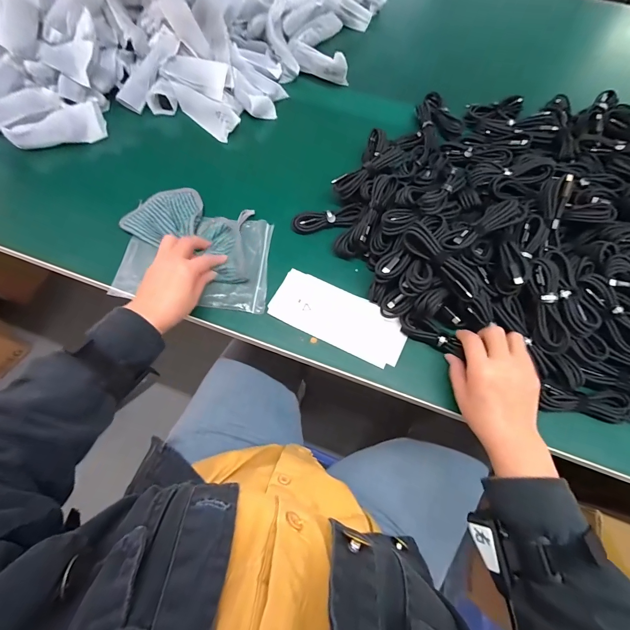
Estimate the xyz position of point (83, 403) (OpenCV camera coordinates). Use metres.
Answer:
(-0.226, 0.086, 0.323)

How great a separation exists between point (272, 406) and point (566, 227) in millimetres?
499

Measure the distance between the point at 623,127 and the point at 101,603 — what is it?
2.671 ft

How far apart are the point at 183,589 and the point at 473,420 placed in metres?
0.303

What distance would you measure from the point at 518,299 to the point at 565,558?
0.863 feet

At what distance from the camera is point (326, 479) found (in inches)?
14.56

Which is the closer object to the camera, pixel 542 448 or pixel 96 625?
pixel 96 625

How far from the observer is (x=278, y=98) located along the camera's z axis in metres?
0.605

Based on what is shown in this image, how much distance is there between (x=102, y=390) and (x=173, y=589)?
0.237 metres

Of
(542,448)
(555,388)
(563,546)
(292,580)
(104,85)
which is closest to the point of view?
(292,580)

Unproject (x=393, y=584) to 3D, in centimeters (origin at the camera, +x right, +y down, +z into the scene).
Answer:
(4.9, 16.7, 20.5)

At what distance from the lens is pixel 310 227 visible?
0.498m

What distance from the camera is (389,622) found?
18.1cm

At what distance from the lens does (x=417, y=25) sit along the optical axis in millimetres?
790

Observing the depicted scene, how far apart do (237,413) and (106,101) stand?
59.8 cm

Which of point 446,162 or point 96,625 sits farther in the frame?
point 446,162

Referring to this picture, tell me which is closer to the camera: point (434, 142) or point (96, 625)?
point (96, 625)

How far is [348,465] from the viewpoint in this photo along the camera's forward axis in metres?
0.507

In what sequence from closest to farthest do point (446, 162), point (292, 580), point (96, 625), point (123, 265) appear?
point (96, 625) → point (292, 580) → point (123, 265) → point (446, 162)

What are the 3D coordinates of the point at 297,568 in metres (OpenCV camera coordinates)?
(-0.010, 0.146, 0.191)

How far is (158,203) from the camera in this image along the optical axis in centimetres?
49.9

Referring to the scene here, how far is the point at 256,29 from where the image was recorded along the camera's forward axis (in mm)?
618

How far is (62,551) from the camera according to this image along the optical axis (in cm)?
16.4
